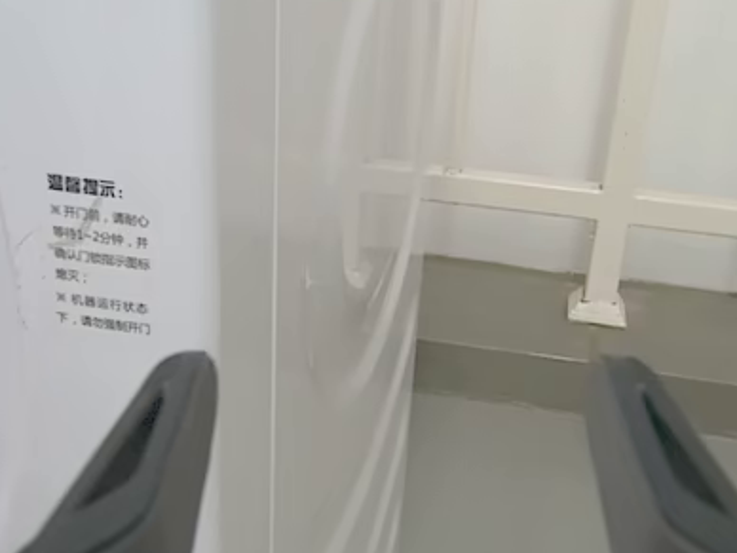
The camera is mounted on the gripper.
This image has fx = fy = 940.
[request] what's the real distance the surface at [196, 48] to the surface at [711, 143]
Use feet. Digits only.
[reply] 3.9
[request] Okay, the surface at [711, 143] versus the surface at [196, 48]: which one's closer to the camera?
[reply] surface at [196, 48]
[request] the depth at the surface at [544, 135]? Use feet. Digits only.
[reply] 4.3
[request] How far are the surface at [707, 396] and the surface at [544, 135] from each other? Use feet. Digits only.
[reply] 1.4
